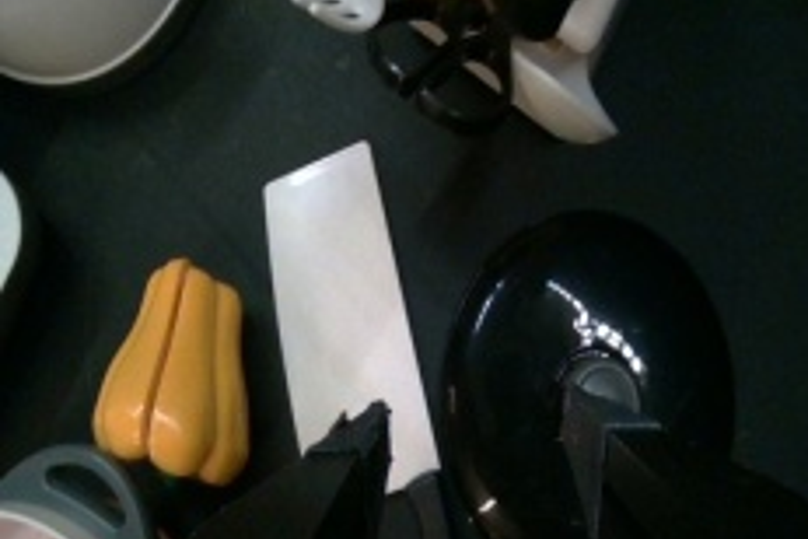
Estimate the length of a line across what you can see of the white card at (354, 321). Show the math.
Physical size ≈ 4.9 cm
Edge pixels: (282, 337), (405, 310)
Size in the image = √((405 − 282)² + (337 − 310)²) = 126 px
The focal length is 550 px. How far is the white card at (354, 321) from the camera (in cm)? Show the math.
Depth = focal length × physical size / size in the image = 550 × 4.9 / 126 = 21.4 cm
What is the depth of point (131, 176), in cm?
22.4
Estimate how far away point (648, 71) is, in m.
0.21
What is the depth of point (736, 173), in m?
0.21
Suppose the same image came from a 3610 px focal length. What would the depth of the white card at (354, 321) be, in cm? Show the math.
Depth = focal length × physical size / size in the image = 3610 × 4.9 / 126 = 140.4 cm
